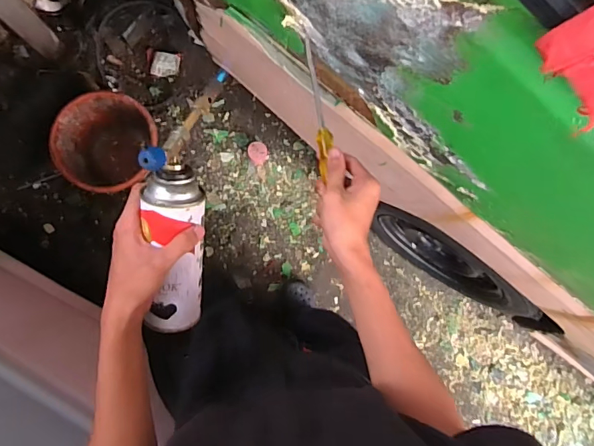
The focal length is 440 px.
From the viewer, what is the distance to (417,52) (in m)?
0.434

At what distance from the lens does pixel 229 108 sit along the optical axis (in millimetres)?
1441

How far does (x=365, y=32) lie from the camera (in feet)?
1.504

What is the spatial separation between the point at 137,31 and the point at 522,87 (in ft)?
3.982

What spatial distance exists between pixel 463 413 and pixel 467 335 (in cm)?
26.4

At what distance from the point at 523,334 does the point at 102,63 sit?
64.57 inches

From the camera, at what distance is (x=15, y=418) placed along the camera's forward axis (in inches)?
22.50

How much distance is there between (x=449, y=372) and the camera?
1.490 meters

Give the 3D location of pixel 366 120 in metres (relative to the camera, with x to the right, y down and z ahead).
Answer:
(0.104, -0.153, 0.665)

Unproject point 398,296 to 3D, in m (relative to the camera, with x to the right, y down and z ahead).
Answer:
(0.340, 0.248, 1.484)

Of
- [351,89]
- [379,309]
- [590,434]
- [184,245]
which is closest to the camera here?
[184,245]

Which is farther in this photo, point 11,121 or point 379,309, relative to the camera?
point 11,121

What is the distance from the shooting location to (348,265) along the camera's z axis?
0.496 metres

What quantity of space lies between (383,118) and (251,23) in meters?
0.233

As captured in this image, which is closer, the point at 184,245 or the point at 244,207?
the point at 184,245

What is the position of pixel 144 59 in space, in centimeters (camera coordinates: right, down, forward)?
(-48.5, -51.7, 140.5)

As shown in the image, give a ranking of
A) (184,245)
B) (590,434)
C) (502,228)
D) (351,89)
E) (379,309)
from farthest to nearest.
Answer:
1. (590,434)
2. (502,228)
3. (351,89)
4. (379,309)
5. (184,245)

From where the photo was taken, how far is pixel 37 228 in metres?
1.346

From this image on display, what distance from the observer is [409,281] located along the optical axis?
1.479 meters

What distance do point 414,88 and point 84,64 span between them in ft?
3.931

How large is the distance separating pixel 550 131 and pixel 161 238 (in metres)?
0.391

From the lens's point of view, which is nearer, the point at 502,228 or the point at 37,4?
the point at 502,228

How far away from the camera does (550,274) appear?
0.729m
